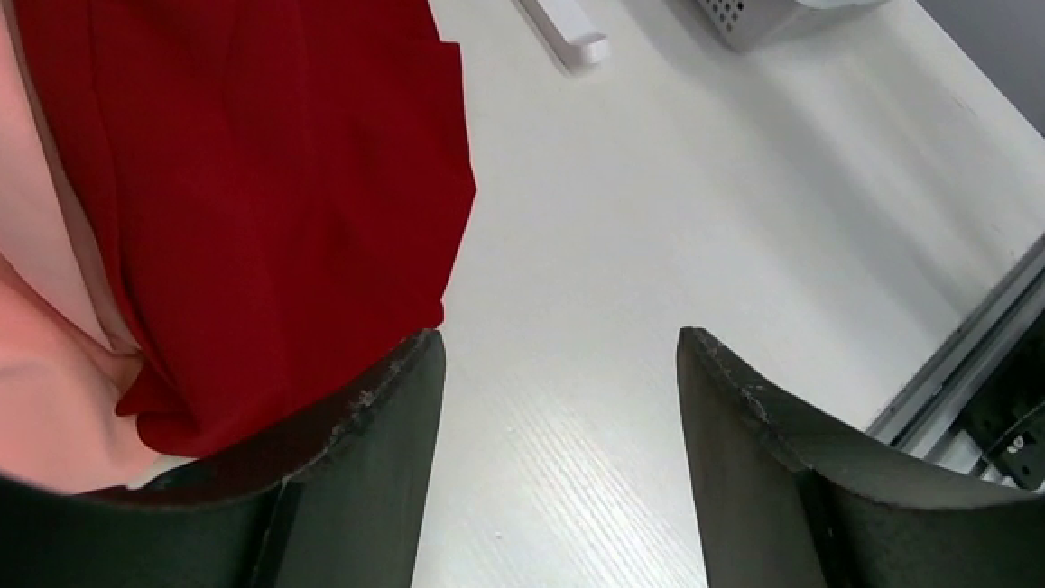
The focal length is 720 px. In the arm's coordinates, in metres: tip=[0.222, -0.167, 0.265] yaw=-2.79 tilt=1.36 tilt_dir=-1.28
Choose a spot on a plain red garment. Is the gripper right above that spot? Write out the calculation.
Plain red garment: at (246, 76)
Spot straight below the gripper: (395, 502)
Gap right in the picture ≈ -0.087 m
Gap up in the picture ≈ 0.133 m
Picture right, in the arm's axes = (cos(yaw), sin(yaw)) = (cos(-2.79), sin(-2.79)) = (-0.939, -0.344)
Picture up, in the arm's axes = (-sin(yaw), cos(yaw)) = (0.344, -0.939)
Move = gap right × picture right + gap up × picture up = -0.087 × (-0.939, -0.344) + 0.133 × (0.344, -0.939) = (0.127, -0.095) m
Goal = tip + move = (0.222, -0.167) + (0.127, -0.095) = (0.349, -0.262) m
Length of the move = √(0.127² + (-0.095)²) = 0.159 m
Lined up (within 0.02 m)? 0.159 ≥ 0.02, so no
